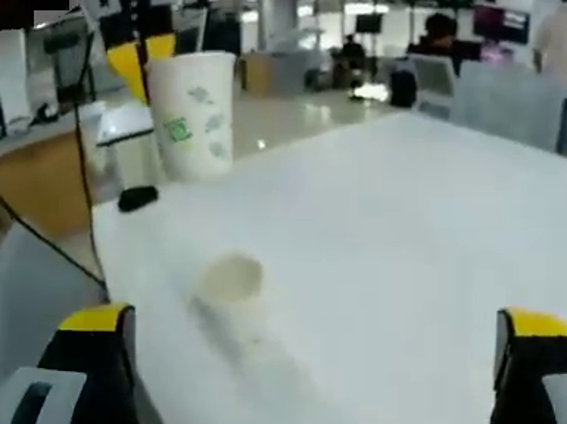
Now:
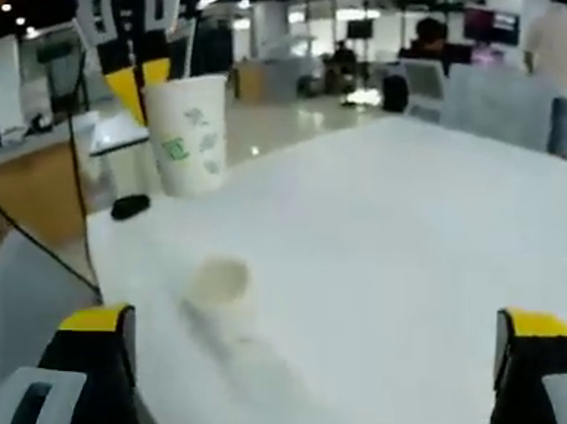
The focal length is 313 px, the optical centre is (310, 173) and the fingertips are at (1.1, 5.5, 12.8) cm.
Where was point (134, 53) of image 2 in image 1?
[138, 30]
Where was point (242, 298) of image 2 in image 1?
[256, 296]
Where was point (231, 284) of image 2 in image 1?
[245, 282]
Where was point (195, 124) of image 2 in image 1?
[199, 102]
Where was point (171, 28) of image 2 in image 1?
[177, 4]
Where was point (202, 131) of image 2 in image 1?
[207, 111]
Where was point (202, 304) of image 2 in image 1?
[213, 301]
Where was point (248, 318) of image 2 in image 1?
[260, 316]
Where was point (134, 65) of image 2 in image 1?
[138, 41]
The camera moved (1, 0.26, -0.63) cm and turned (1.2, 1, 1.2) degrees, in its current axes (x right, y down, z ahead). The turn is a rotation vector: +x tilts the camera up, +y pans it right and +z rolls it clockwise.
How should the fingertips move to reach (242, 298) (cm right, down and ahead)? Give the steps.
Same point in image 1: (256, 296)
Lens distortion: small
With the camera's turn undone = (256, 296) rotated by (-1.2, -1, -1.2) degrees = (253, 305)
Disparity in x = 253 - 242 = 11 px
Pixels from centre = 253 - 310 = -57 px
Depth = (focal length · move right - pixels from centre · move ahead) / disparity = (313 · 1 - (-57) · (-0.63)) / 11 = (313 - 35.91) / 11 = 277.09 / 11 = 25.2 cm
Right of the camera ≈ -5.9 cm
Down from the camera ≈ 10.8 cm
Offset = (right, down, depth) - fingertips = (-5.9, 10.8, 25.2) - (1.1, 5.5, 12.8) = (-7.0, 5.3, 12.4) cm
Is that point where the fingertips would close? no
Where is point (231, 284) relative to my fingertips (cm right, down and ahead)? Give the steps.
Same point in image 1: (245, 282)
Lens distortion: small
With the camera's turn undone = (245, 282) rotated by (-1.2, -1, -1.2) degrees = (241, 291)
Disparity in x = 241 - 231 = 10 px
Pixels from centre = 241 - 310 = -69 px
Depth = (focal length · move right - pixels from centre · move ahead) / disparity = (313 · 1 - (-69) · (-0.63)) / 10 = (313 - 43.47) / 10 = 269.53 / 10 = 27.0 cm
Right of the camera ≈ -7.3 cm
Down from the camera ≈ 10.3 cm
Offset = (right, down, depth) - fingertips = (-7.3, 10.3, 27.0) - (1.1, 5.5, 12.8) = (-8.4, 4.8, 14.2) cm
Is that point where the fingertips would close? no
